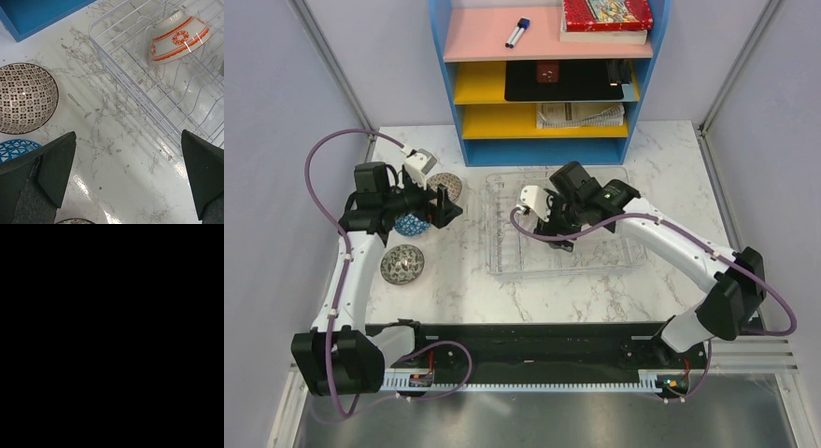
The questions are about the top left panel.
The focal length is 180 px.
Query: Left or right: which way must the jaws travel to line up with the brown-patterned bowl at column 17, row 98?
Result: left
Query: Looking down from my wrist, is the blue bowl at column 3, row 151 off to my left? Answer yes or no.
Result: yes
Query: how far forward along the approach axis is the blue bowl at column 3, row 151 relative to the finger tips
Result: 5.0 cm
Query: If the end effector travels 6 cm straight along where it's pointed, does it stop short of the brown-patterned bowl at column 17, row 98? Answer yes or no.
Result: yes
